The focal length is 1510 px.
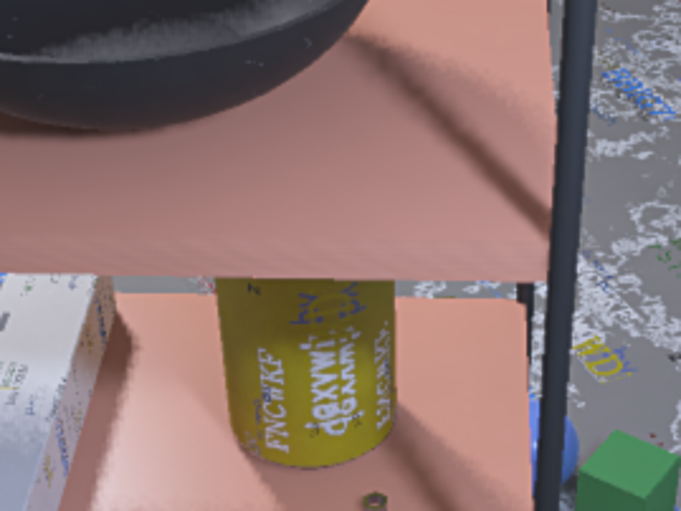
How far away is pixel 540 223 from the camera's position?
1.510ft

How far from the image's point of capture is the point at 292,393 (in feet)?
2.00

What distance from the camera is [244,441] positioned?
64.1cm

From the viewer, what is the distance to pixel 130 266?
1.540ft

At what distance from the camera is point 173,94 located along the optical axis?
0.47 metres

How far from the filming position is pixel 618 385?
3.208 feet

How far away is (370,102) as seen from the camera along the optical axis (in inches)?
20.72
